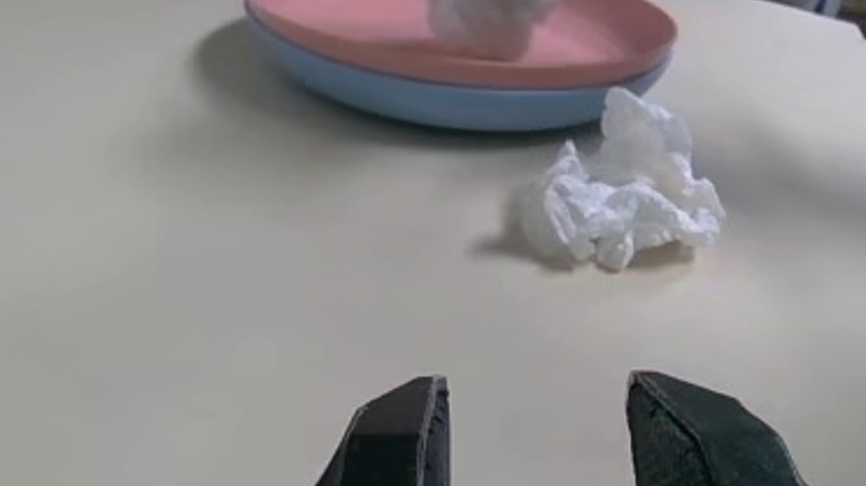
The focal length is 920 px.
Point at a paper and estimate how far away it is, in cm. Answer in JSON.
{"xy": [627, 201], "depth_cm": 31.3}
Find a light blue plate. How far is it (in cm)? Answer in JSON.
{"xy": [410, 101], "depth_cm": 35.2}
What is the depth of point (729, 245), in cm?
31.4
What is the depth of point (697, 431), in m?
0.079
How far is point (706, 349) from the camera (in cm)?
26.5
